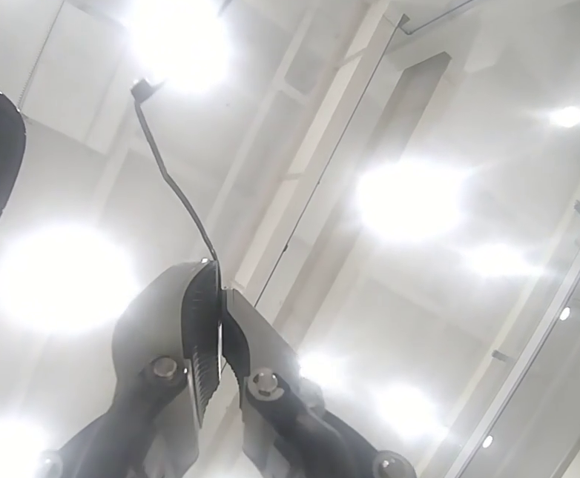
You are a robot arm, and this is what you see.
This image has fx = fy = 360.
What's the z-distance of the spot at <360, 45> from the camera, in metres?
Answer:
Approx. 5.100 metres
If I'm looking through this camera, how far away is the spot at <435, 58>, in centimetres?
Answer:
Approx. 536.2 centimetres
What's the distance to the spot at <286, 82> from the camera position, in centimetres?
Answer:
Approx. 503.8 centimetres
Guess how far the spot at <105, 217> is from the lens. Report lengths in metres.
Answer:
Approx. 3.691 metres
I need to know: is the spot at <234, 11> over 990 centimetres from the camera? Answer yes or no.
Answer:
No
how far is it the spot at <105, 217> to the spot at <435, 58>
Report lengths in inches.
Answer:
Approx. 185.4 inches
